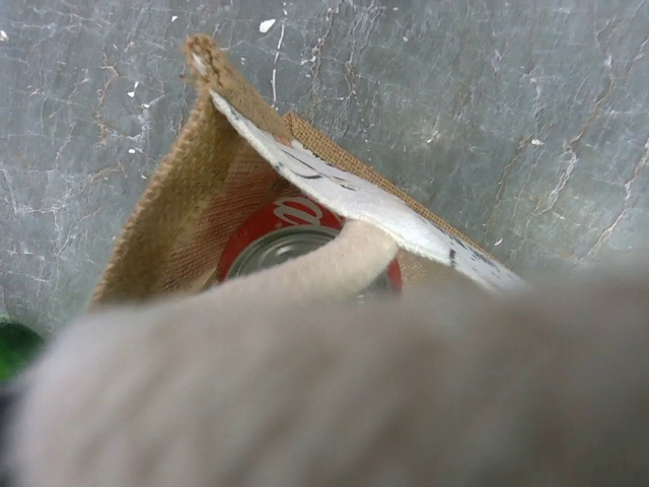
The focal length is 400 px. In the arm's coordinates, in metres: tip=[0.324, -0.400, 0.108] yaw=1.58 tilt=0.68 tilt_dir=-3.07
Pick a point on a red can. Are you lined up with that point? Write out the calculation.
Red can: pixel (289, 238)
Where the gripper would land if lowered vertically: (333, 245)
Offset right in the image ~ -0.008 m
Offset up in the image ~ 0.026 m
Image right, in the arm's axes = (cos(yaw), sin(yaw)) = (cos(1.58), sin(1.58)) = (-0.009, 1.000)
Image up, in the arm's axes = (-sin(yaw), cos(yaw)) = (-1.000, -0.009)
Move = offset right * image right + offset up * image up = -0.008 * (-0.009, 1.000) + 0.026 * (-1.000, -0.009) = (-0.026, -0.008) m
Goal = tip + move = (0.324, -0.400) + (-0.026, -0.008) = (0.298, -0.408) m
Length of the move = sqrt((-0.026)**2 + (-0.008)**2) = 0.027 m
Lined up (within 0.02 m)? 0.027 >= 0.02, so no
